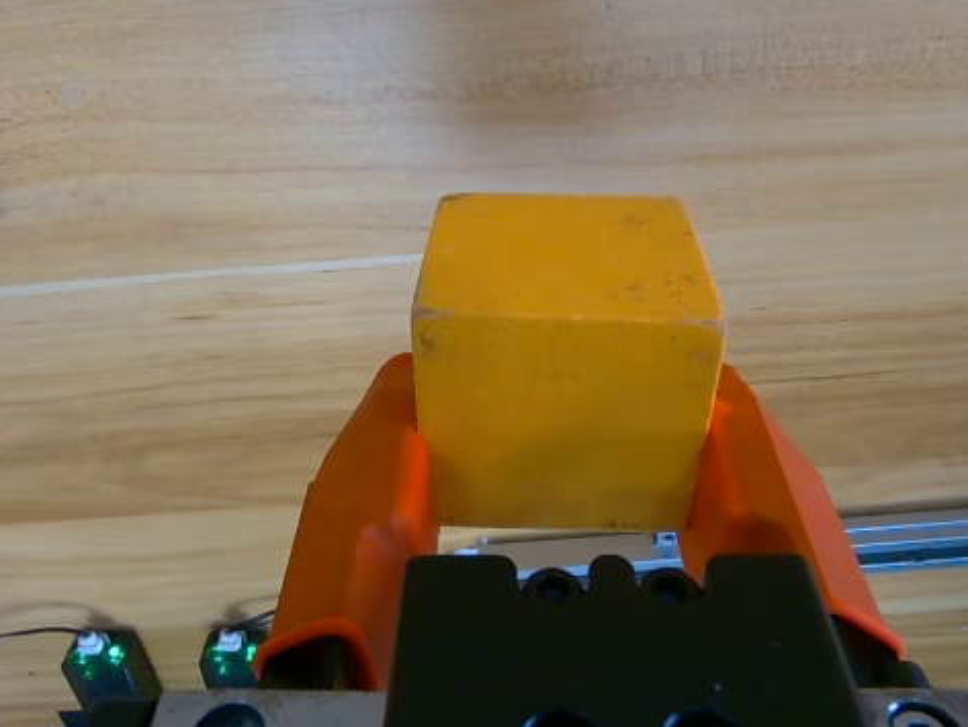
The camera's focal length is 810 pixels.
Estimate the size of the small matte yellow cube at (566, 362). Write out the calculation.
Actual size ≈ 5.3 cm
Opposite edges: (563, 528), (570, 198)
Size in the image = √((570 - 563)² + (528 - 198)²) = 330 px
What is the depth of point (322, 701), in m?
0.077
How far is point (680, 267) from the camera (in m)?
0.117
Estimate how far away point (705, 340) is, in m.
0.109
